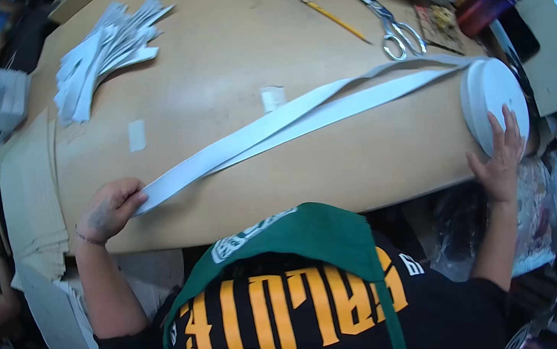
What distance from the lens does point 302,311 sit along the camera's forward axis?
16.8 cm

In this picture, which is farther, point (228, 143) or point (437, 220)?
point (437, 220)

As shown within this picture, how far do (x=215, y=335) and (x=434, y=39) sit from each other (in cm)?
55.6

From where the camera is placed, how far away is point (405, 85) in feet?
1.077

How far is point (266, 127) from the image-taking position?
33.4cm

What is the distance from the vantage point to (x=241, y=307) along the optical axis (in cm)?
17.2

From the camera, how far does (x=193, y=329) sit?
15.6 centimetres

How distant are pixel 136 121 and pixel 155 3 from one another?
0.245m

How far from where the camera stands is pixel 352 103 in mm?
336

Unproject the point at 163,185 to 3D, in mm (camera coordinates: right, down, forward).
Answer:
(-160, 16, 300)

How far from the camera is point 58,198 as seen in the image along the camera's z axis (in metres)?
0.351

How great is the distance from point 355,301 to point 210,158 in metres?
0.260

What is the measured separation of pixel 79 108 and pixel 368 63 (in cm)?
55.0

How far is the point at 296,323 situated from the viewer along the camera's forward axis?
0.162m

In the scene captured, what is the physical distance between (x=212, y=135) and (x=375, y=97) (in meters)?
0.264

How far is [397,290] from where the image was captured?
0.533 ft

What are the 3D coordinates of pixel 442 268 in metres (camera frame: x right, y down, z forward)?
(0.452, 0.255, 0.490)

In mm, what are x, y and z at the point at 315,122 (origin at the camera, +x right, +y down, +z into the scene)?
(55, -75, 334)

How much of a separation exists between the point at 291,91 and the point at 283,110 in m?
0.035

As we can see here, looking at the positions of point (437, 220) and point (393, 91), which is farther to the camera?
point (437, 220)
